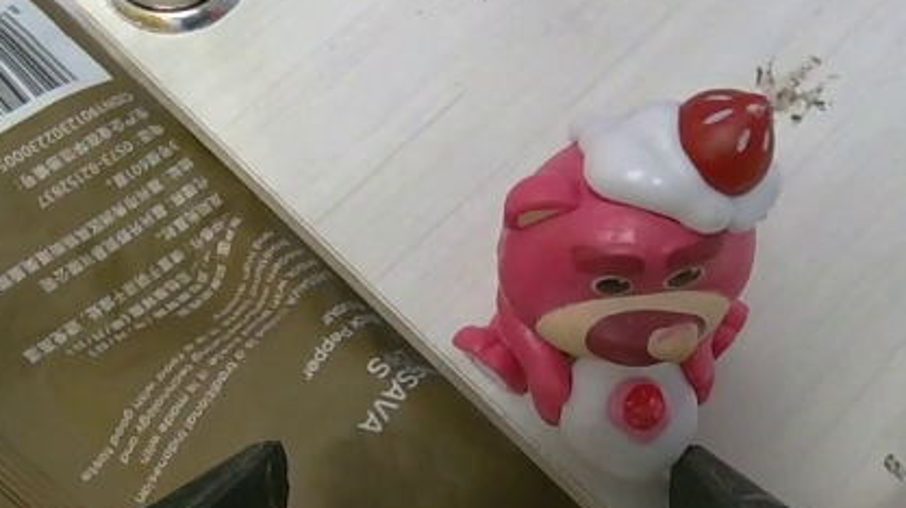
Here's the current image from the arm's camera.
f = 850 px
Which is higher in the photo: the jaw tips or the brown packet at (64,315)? The brown packet at (64,315).
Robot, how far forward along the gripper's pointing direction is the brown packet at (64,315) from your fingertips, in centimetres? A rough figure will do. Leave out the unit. 5
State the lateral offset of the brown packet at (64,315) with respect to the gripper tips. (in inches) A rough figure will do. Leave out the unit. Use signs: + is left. 4
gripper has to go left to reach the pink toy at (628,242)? No.
